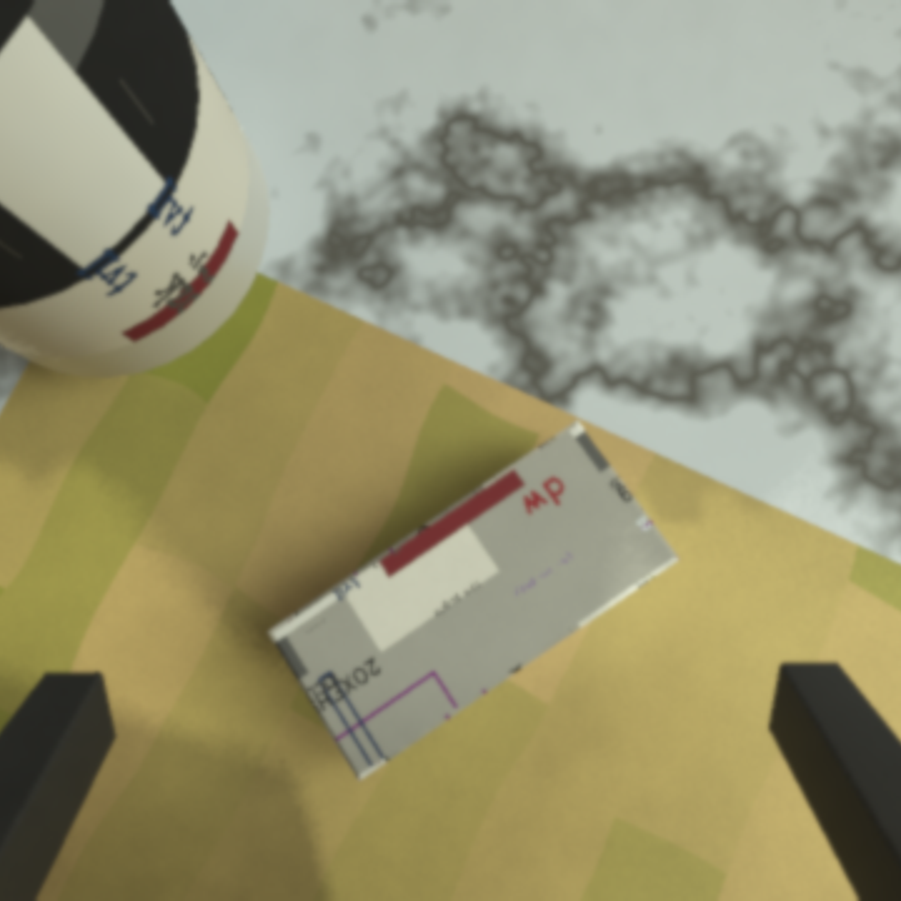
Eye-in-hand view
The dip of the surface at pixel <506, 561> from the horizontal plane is 0 deg.
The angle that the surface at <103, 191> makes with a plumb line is 0 deg.
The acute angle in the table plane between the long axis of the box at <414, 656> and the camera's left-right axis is 34 deg.
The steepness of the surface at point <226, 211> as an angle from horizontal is 90 deg.
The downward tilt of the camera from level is 79 deg.
